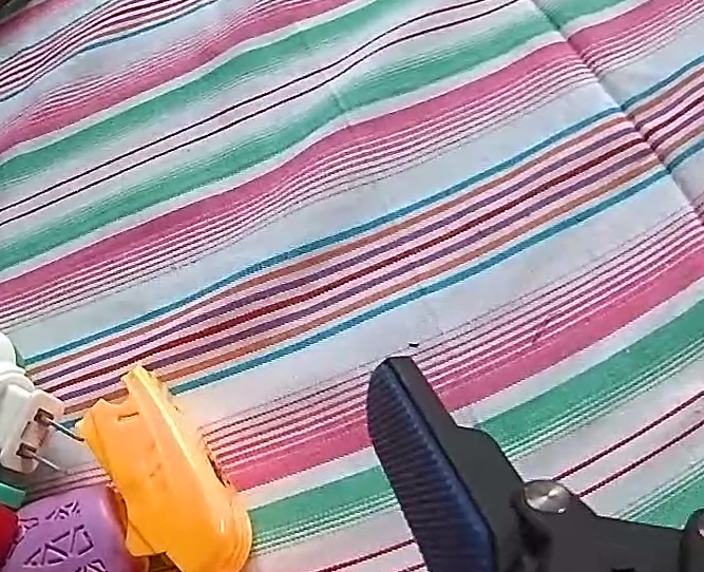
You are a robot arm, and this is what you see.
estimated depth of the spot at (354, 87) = 9.8 inches
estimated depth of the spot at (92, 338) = 8.7 inches
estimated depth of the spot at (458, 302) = 8.2 inches
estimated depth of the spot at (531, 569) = 3.0 inches
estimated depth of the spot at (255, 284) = 8.7 inches
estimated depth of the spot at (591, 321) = 7.8 inches
